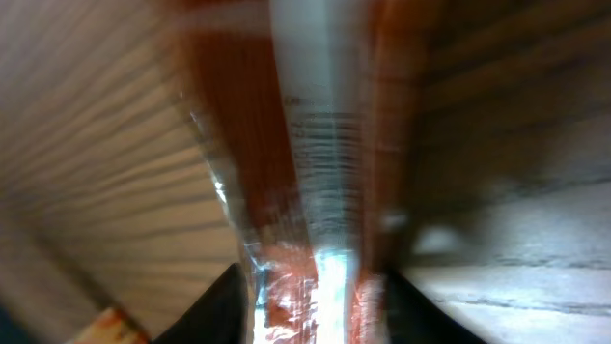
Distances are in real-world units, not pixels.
### What's the straight distance from pixel <40, 284> over to pixel <77, 225>?
Roughly 12.2 centimeters.

### How far from the camera would you say pixel <610, 243> is?
6.7 centimeters or so.

### At what distance from the camera does pixel <395, 63> appear?
Somewhere near 6.6 centimeters.

### Tell me the distance between the camera and pixel <223, 204>.
Approximately 10.8 centimeters.

### How far away does pixel <553, 142> sit from the point where this was shot?
Roughly 6.2 centimeters from the viewpoint.

